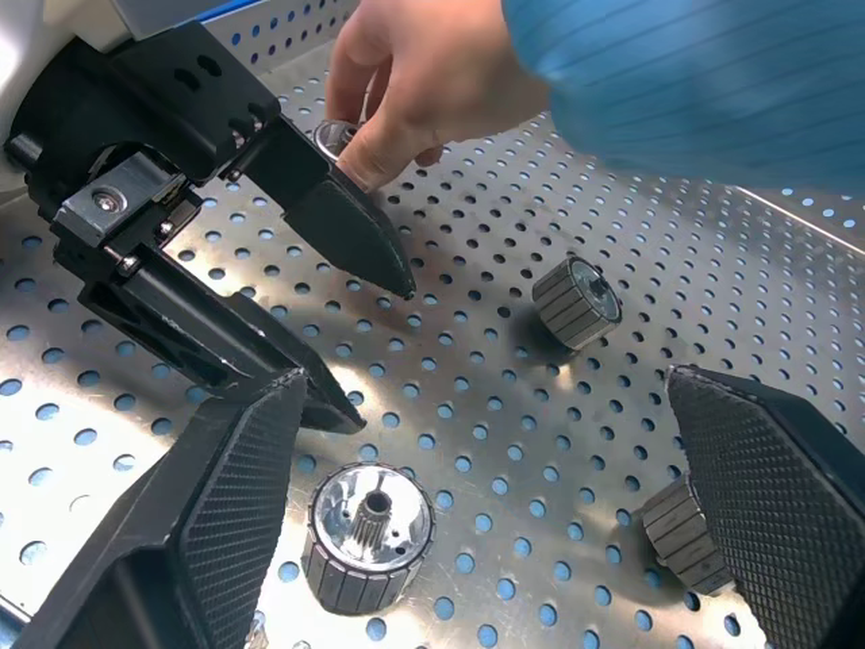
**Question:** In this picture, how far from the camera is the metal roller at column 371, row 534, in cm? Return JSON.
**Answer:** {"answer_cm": 15}

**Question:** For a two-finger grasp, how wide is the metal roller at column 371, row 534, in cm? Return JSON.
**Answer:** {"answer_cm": 3}

